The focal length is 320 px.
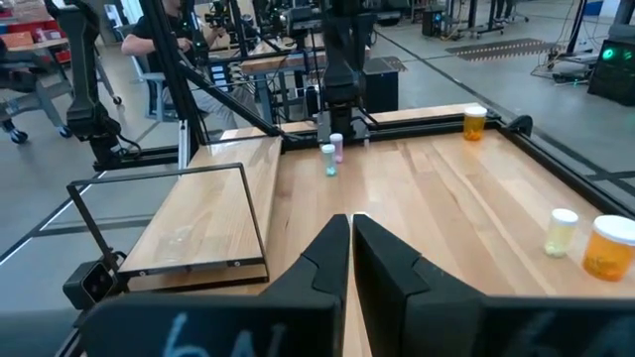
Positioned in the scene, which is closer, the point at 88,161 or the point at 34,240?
the point at 34,240

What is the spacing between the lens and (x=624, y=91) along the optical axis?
9.750 feet

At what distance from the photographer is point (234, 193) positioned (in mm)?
565

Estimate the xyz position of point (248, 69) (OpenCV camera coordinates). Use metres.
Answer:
(-0.447, -0.686, 2.030)

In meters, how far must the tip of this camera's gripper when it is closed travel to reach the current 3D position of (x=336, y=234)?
0.021

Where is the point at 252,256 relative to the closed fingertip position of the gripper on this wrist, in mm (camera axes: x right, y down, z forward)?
(-98, 86, 313)

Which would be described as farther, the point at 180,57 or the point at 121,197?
the point at 121,197

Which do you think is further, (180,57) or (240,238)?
(180,57)

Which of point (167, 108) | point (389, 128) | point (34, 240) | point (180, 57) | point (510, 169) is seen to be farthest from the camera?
point (167, 108)

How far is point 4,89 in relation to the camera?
3.976 m

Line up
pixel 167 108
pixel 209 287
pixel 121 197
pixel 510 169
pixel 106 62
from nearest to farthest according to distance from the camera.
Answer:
pixel 209 287 → pixel 510 169 → pixel 121 197 → pixel 167 108 → pixel 106 62

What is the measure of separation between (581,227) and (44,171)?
4142 millimetres

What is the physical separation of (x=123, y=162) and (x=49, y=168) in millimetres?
3267

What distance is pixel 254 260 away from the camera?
1.378 ft

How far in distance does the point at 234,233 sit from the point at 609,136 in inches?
127.36

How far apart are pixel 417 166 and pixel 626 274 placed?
0.355 m

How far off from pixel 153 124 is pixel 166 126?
0.181 m

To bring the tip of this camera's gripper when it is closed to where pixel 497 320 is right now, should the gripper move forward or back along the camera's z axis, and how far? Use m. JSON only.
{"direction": "back", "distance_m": 0.073}

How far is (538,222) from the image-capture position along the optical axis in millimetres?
477

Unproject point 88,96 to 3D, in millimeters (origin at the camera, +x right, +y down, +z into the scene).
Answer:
(-566, -198, 776)

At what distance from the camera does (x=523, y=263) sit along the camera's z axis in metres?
0.416

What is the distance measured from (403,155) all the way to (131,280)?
559 millimetres

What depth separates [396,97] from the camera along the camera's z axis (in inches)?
103.14

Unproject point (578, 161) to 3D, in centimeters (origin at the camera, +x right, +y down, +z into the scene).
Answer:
(189.2, -11.7, 228.6)

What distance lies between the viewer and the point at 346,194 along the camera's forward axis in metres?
0.603

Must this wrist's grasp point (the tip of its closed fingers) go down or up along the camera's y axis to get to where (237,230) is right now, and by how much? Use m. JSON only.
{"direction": "down", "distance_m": 0.060}

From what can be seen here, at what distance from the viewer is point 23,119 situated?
4.784 metres
